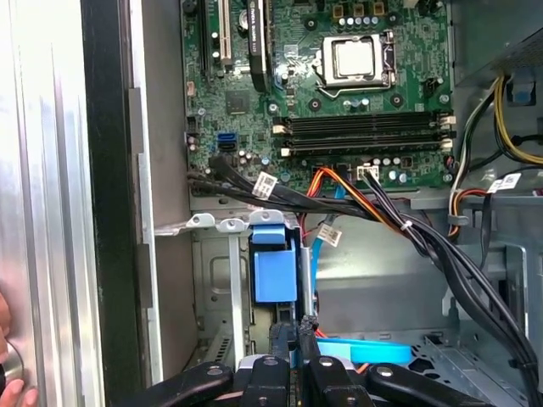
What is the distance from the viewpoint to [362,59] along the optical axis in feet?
1.00

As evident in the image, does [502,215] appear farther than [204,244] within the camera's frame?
No

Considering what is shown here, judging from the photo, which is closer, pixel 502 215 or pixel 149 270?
pixel 149 270

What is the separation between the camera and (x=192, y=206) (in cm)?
32.0

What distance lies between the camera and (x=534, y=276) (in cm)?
21.3

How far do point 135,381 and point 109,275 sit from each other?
53 millimetres

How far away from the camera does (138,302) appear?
161 millimetres

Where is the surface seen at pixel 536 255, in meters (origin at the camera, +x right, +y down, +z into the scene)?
(0.169, 0.031, 0.212)

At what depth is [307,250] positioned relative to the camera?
185 mm

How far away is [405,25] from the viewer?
1.003 ft

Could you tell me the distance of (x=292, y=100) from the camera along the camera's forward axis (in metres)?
0.31

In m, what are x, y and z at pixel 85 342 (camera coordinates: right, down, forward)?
(-0.191, 0.139, 0.341)

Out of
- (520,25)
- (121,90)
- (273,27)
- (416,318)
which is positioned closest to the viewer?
(121,90)

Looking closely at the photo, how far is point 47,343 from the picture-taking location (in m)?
0.34

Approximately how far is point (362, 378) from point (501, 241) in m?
0.20

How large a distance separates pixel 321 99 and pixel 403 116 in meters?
0.08

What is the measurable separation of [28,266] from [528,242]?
0.44 m
